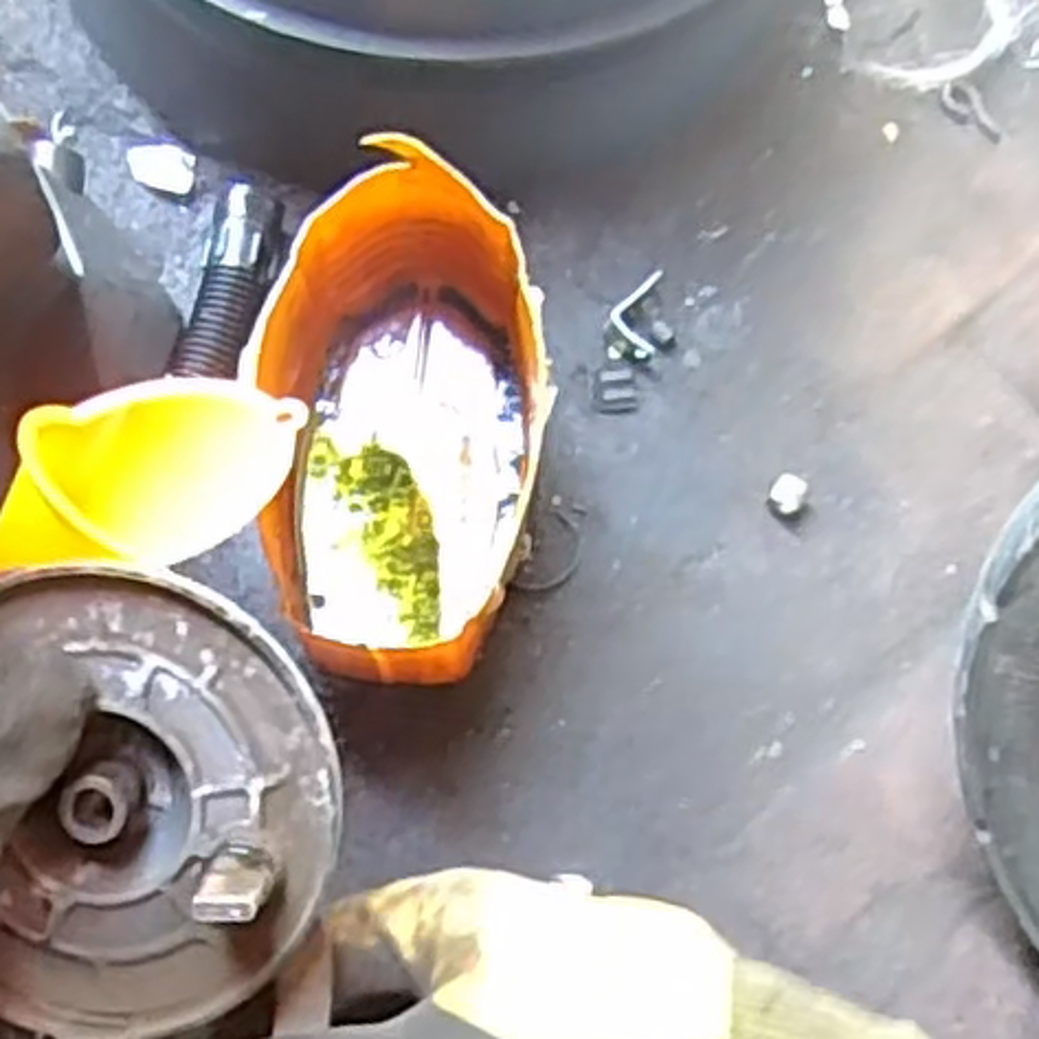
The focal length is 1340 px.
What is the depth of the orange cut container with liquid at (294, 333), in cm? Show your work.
Edge pixels: (434, 150), (331, 675)
Real size ≈ 24.3 cm
Apparent size = √((434 − 331)² + (675 − 150)²) = 535 px
Depth = focal length × real size / apparent size = 1340 × 24.3 / 535 = 60.9 cm
